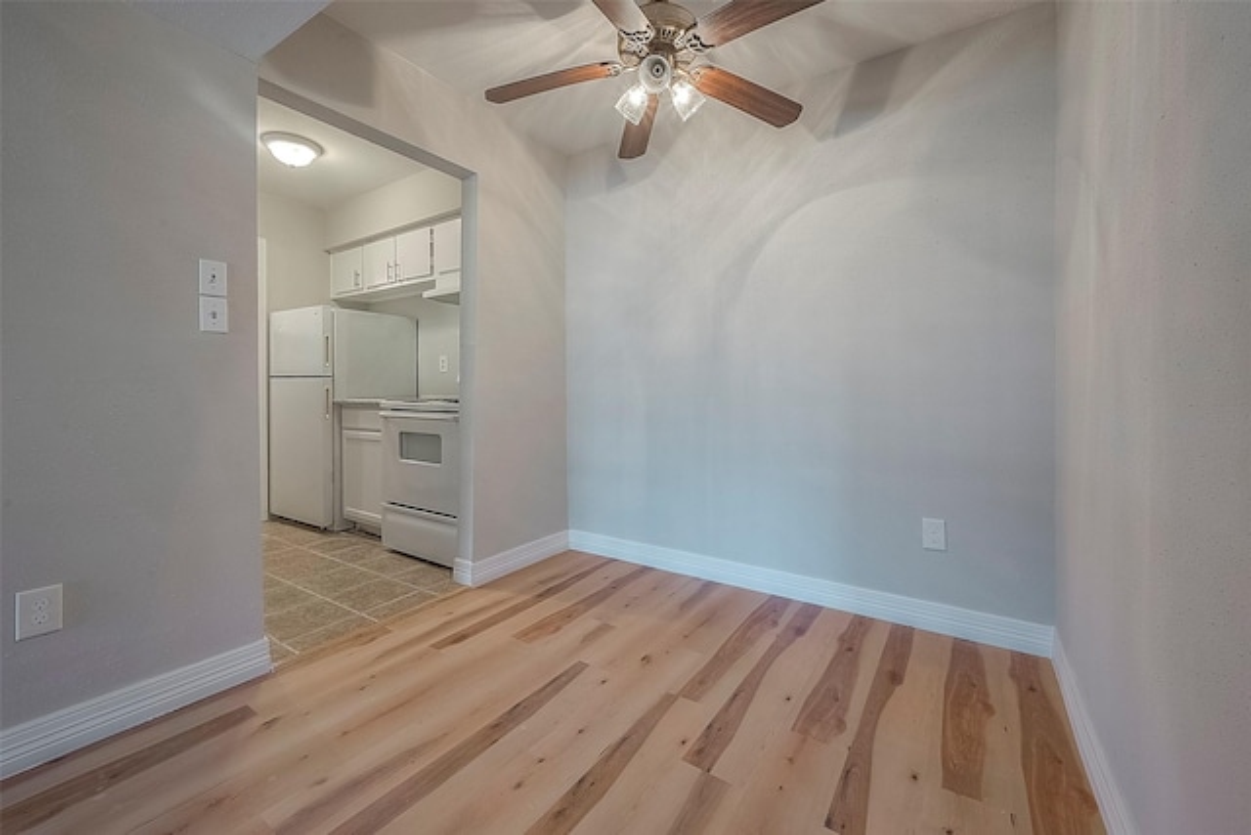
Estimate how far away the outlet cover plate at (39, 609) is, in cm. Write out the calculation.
Edge pixels: (61, 583), (16, 641)
Physical span ≈ 18.6 cm
Span in pixels = √((61 - 16)² + (641 - 583)²) = 73 px
Focal length ≈ 510 px
Depth = focal length · physical span / span in pixels = 510 · 18.6 / 73 = 129.9 cm
